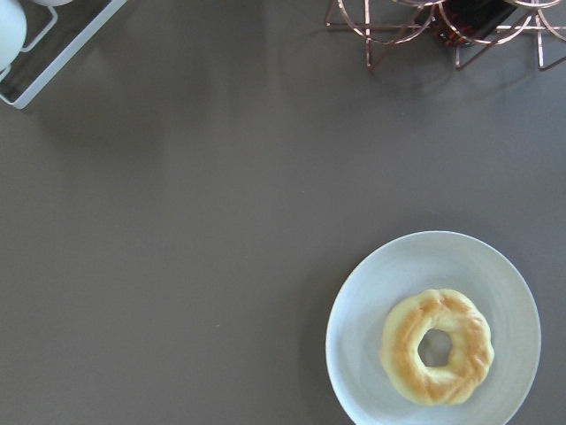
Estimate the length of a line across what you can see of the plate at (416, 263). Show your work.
Actual size ≈ 20.0 cm
Endpoints: (327, 328), (539, 328)
Apparent size = 539 − 327 = 212 px
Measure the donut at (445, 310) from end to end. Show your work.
Actual size ≈ 9.8 cm
Endpoints: (434, 290), (438, 404)
Apparent size = √((438 − 434)² + (404 − 290)²) = 114 px
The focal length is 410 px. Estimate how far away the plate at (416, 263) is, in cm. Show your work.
Depth = focal length × actual size / apparent size = 410 × 20.0 / 212 = 38.7 cm
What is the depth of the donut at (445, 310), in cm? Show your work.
Depth = focal length × actual size / apparent size = 410 × 9.8 / 114 = 35.2 cm
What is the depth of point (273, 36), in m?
0.39
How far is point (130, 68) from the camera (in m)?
0.38
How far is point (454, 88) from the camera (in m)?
0.40
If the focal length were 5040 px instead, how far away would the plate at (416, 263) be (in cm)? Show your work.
Depth = focal length × actual size / apparent size = 5040 × 20.0 / 212 = 475.5 cm
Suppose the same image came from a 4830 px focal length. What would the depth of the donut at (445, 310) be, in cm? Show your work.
Depth = focal length × actual size / apparent size = 4830 × 9.8 / 114 = 415.2 cm
